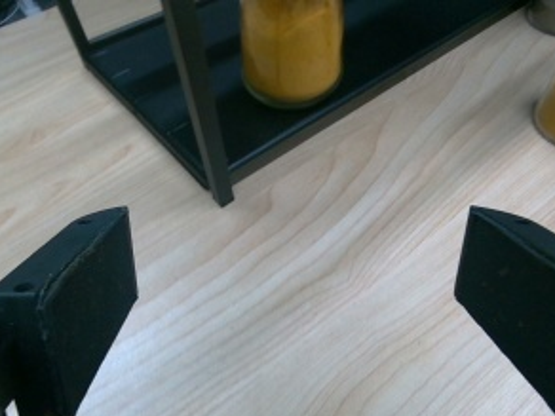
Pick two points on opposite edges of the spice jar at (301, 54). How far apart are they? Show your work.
Physical size ≈ 6.6 cm
Opposite edges: (242, 54), (343, 54)
Apparent size = 343 - 242 = 101 px
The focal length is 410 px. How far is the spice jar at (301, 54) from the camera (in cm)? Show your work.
Depth = focal length * physical size / apparent size = 410 * 6.6 / 101 = 26.8 cm
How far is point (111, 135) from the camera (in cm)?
29.2
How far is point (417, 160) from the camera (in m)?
0.253
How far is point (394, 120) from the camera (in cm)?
27.7
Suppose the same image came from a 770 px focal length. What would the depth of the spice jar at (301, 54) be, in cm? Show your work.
Depth = focal length * physical size / apparent size = 770 * 6.6 / 101 = 50.3 cm
